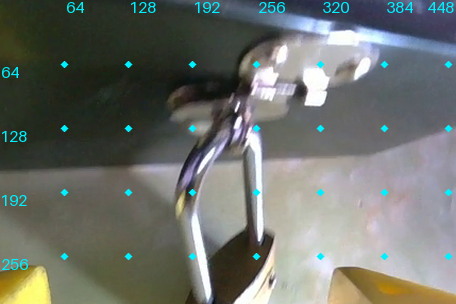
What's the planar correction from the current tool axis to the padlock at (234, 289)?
right by 0.011 metres, down by 0.011 metres
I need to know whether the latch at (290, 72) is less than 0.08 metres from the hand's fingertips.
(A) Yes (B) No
A
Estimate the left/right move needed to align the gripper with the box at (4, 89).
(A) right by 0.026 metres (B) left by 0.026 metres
B
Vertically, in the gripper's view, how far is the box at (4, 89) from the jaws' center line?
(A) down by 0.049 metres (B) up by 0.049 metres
B
